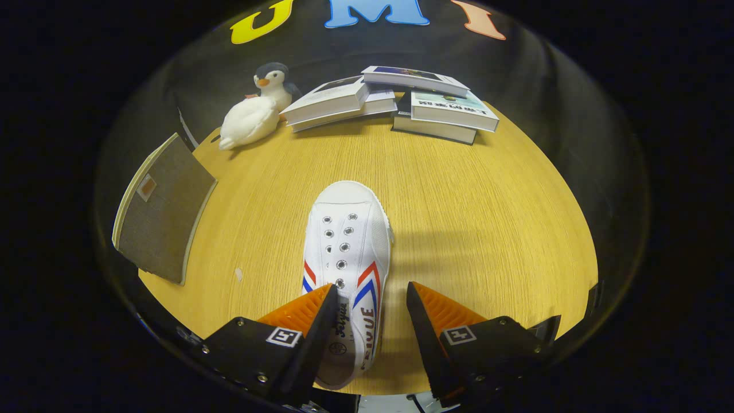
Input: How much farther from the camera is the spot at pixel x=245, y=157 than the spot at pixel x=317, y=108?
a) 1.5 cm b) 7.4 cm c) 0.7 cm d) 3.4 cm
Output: b
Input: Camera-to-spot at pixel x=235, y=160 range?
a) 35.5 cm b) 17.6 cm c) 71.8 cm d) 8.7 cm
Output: a
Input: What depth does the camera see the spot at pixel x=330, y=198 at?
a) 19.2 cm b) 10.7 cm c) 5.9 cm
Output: a
